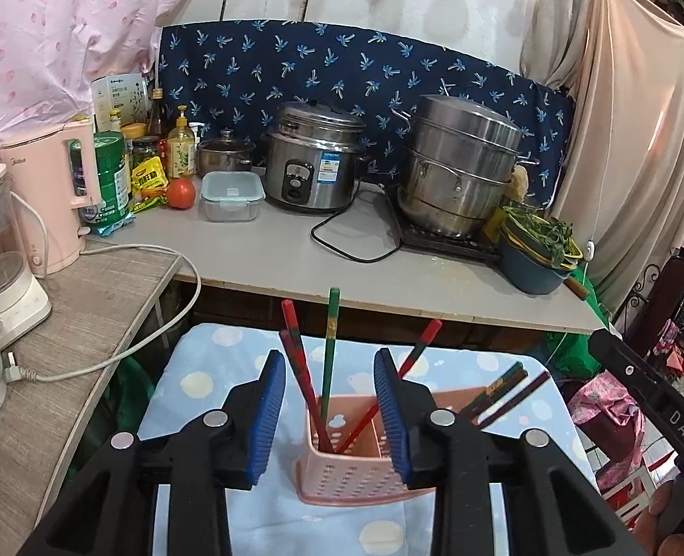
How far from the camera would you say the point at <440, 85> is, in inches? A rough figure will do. 33 in
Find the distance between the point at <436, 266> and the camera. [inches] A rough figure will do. 29 in
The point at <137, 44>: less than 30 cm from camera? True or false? false
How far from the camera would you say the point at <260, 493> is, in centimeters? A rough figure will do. 29 cm
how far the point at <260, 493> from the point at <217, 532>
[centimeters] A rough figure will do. 33 cm
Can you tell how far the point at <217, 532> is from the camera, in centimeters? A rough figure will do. 4 cm
